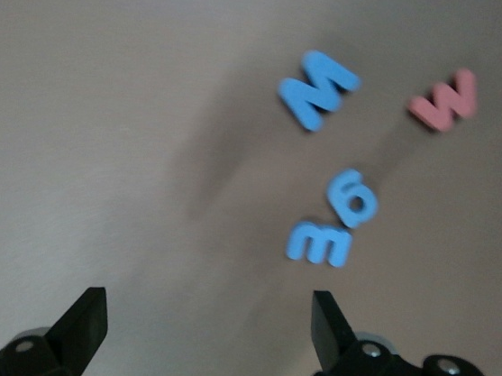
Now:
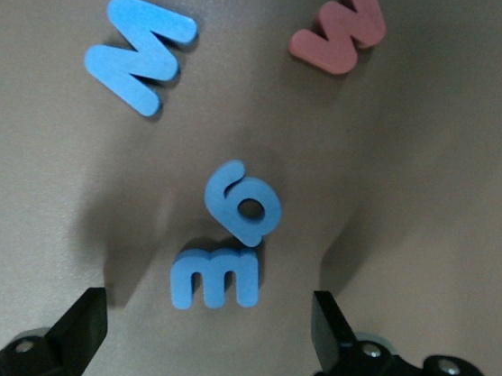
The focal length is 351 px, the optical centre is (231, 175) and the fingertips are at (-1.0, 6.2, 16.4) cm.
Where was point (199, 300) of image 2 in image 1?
[305, 255]
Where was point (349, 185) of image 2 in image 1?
[423, 202]
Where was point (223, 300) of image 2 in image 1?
[321, 259]
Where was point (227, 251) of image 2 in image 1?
[332, 227]
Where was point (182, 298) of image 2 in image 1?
[294, 252]
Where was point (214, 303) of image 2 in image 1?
[314, 259]
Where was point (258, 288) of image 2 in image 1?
[347, 256]
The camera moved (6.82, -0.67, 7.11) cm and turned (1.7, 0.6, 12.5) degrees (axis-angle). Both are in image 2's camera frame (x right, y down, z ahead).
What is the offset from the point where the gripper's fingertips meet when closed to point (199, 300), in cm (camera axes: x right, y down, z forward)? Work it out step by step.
Match in image 1: (305, 255)
Lens distortion: small
With the camera's turn undone = (305, 255) rotated by (-1.7, -0.6, -12.5) degrees = (318, 248)
Shift in x = 318 − 199 = 119 px
Pixels from centre = 318 − 231 = 87 px
Depth = (focal length × move right − pixels from centre × move ahead) ÷ shift = (351 × 6.82 − 87 × 7.11) ÷ 119 = (2393.82 − 618.57) ÷ 119 = 1775.25 ÷ 119 = 14.9 cm
Right of the camera = (x − centre x) × depth ÷ focal length = (199 − 231) × 14.9 ÷ 351 = -1.4 cm
Down from the camera = (y − centre y) × depth ÷ focal length = (300 − 175) × 14.9 ÷ 351 = 5.3 cm
Offset = (right, down, depth) − fingertips = (-1.4, 5.3, 14.9) − (-1.0, 6.2, 16.4) = (-0.4, -0.9, -1.5) cm
Is that point where the fingertips would close? maybe
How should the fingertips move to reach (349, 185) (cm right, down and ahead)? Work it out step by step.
Match in image 1: (423, 202)
Lens distortion: small
With the camera's turn undone = (423, 202) rotated by (-1.7, -0.6, -12.5) degrees = (421, 171)
Shift in x = 421 − 349 = 72 px
Pixels from centre = 421 − 231 = 190 px
Depth = (focal length × move right − pixels from centre × move ahead) ÷ shift = (351 × 6.82 − 190 × 7.11) ÷ 72 = (2393.82 − 1350.9) ÷ 72 = 1042.92 ÷ 72 = 14.5 cm
Right of the camera = (x − centre x) × depth ÷ focal length = (349 − 231) × 14.5 ÷ 351 = 4.9 cm
Down from the camera = (y − centre y) × depth ÷ focal length = (185 − 175) × 14.5 ÷ 351 = 0.4 cm
Offset = (right, down, depth) − fingertips = (4.9, 0.4, 14.5) − (-1.0, 6.2, 16.4) = (5.9, -5.8, -1.9) cm
Is that point where the fingertips would close? no
